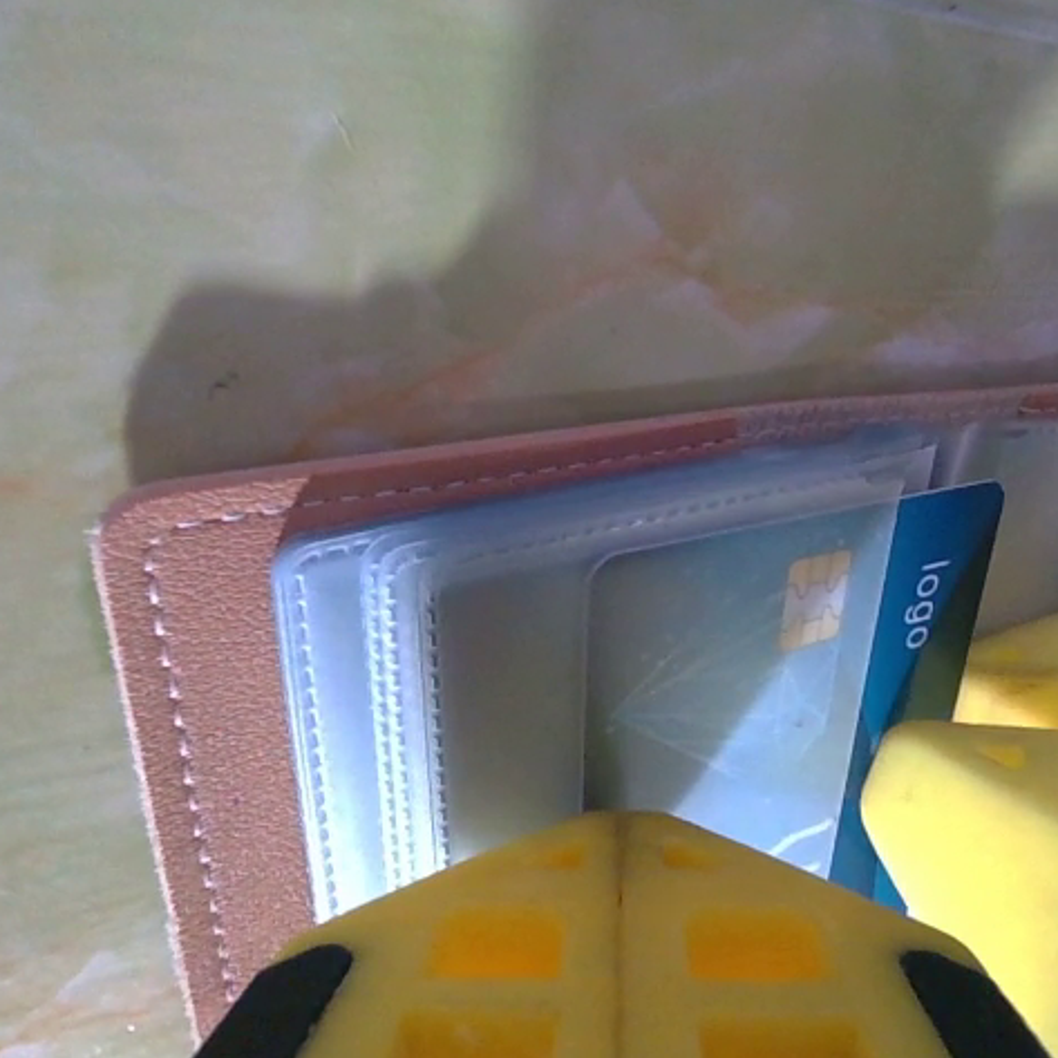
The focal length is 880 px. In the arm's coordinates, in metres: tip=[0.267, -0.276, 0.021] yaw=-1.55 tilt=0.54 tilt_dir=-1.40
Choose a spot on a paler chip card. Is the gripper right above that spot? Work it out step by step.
Paler chip card: pixel (721, 667)
Spot straight below the gripper: (620, 804)
Offset right in the image ≈ 0.010 m
Offset up in the image ≈ 0.015 m
Image right, in the arm's axes = (cos(yaw), sin(yaw)) = (cos(-1.55), sin(-1.55)) = (0.021, -1.000)
Image up, in the arm's axes = (-sin(yaw), cos(yaw)) = (1.000, 0.021)
Move = offset right × image right + offset up × image up = 0.010 × (0.021, -1.000) + 0.015 × (1.000, 0.021) = (0.015, -0.010) m
Target = tip + move = (0.267, -0.276) + (0.015, -0.010) = (0.282, -0.286) m
Distance to move = √(0.015² + (-0.010)²) = 0.018 m
Lined up (within 0.02 m)? 0.018 < 0.02, so yes
